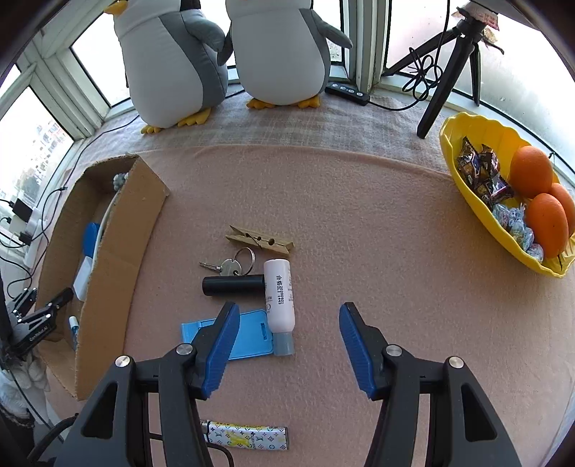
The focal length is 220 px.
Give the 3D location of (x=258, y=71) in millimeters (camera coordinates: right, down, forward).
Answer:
(-38, -225, 212)

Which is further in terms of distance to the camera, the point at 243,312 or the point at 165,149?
the point at 165,149

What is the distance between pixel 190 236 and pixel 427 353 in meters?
0.241

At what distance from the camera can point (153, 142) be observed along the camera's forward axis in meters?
0.286

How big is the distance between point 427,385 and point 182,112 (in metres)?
0.396

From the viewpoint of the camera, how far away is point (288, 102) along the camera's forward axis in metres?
0.252

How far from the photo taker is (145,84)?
0.684 ft

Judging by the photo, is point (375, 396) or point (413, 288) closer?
point (375, 396)

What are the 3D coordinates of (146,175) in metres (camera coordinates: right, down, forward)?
(-0.147, -0.077, 0.186)

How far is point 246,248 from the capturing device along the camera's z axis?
0.626ft

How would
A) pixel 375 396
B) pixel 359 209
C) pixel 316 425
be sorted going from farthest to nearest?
pixel 359 209 > pixel 316 425 > pixel 375 396

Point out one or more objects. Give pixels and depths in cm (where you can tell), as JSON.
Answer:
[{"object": "tripod", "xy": [446, 72]}, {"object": "white bottle", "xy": [279, 295], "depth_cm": 15.6}, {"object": "black cylinder", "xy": [234, 285], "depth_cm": 16.8}, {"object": "patterned lighter", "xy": [248, 436], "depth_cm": 12.6}, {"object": "blue flat stand", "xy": [248, 334], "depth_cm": 16.2}, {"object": "wooden clothespin", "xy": [259, 240], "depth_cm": 18.5}]

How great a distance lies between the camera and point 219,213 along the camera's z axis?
21.0cm

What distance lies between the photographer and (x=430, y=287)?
0.522ft

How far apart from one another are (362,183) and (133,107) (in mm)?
564

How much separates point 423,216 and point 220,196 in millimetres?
203

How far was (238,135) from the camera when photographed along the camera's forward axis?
0.254 meters

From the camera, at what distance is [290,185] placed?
0.211 metres
